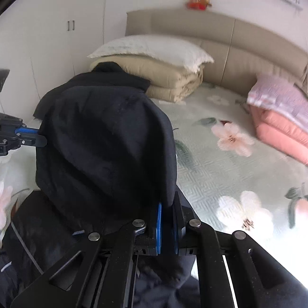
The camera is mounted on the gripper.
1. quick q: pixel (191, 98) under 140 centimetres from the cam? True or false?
True.
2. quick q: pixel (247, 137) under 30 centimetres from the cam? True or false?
False.
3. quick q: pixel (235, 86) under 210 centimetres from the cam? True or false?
True.
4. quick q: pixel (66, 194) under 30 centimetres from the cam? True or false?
True.
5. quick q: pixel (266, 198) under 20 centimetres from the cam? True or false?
False.
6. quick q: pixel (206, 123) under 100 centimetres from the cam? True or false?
True.
